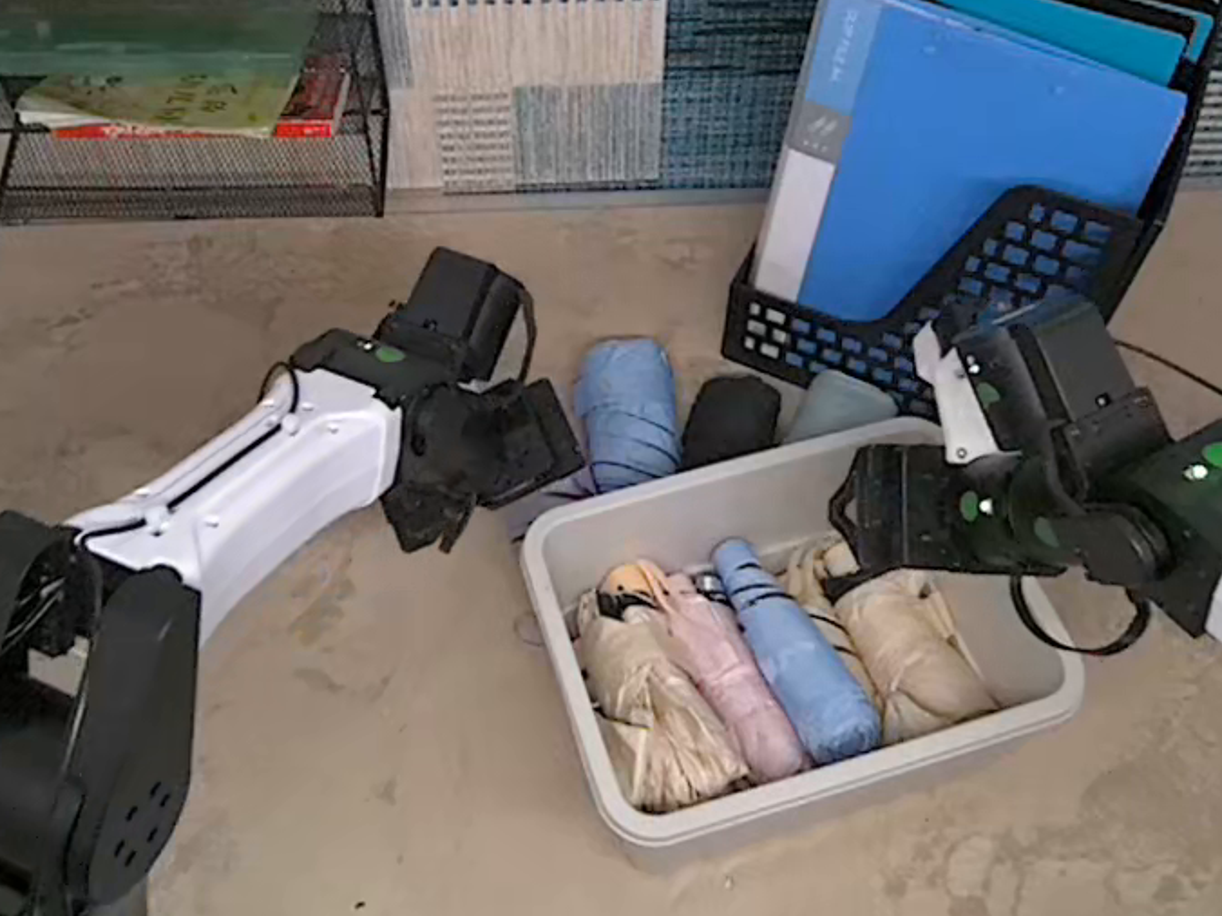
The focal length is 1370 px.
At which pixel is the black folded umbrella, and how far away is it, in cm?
(732, 413), 106.3 cm
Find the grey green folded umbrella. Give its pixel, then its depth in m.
(831, 400), 1.051 m
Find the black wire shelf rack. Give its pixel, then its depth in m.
(245, 87), 1.038 m
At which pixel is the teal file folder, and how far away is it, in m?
(1150, 35), 0.897 m
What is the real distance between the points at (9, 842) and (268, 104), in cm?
63.5
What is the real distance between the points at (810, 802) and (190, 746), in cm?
36.8
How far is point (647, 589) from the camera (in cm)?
89.8
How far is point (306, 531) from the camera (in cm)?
62.1
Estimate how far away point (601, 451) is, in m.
1.028
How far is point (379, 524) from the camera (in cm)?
88.9
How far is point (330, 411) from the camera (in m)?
0.646
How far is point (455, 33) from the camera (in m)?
1.138
